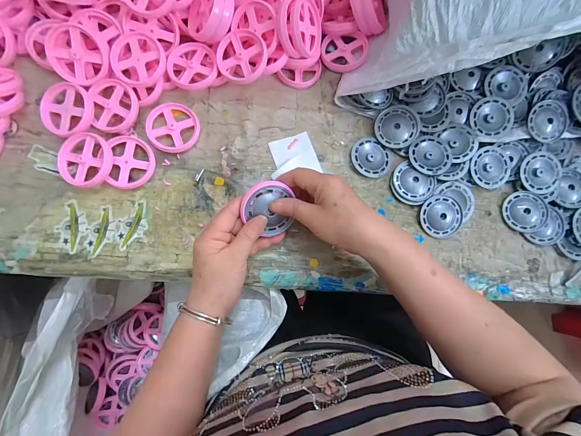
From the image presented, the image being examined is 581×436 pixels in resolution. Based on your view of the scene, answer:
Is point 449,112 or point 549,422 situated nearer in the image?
point 549,422

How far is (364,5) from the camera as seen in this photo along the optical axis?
1.196 ft

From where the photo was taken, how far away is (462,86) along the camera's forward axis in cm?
40.4

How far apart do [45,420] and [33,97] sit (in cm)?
40.9

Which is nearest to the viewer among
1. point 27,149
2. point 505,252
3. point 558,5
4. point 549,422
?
point 549,422

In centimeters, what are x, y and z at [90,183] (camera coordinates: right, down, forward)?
(-23.9, -4.2, 33.6)

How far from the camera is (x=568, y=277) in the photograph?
15.17 inches

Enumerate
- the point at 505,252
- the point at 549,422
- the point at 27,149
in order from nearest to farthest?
the point at 549,422, the point at 27,149, the point at 505,252

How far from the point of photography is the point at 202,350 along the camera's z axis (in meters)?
0.279

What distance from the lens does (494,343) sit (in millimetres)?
252

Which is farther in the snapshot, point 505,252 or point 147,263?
point 505,252

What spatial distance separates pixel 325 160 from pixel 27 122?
1.246ft

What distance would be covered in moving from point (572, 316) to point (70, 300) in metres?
1.436

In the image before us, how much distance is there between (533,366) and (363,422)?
16.6cm

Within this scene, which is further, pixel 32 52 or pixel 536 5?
pixel 32 52

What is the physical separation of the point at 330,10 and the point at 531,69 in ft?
0.966

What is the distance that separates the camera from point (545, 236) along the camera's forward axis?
0.390m

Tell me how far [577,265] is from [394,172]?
0.932 ft

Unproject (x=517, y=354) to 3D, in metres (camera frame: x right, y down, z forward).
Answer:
(0.201, 0.121, 0.250)

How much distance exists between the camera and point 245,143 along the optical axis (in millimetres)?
377

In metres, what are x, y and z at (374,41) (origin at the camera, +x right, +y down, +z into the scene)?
(0.117, -0.246, 0.392)

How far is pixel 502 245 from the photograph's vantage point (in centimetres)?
39.0

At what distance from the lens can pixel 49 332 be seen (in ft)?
1.162
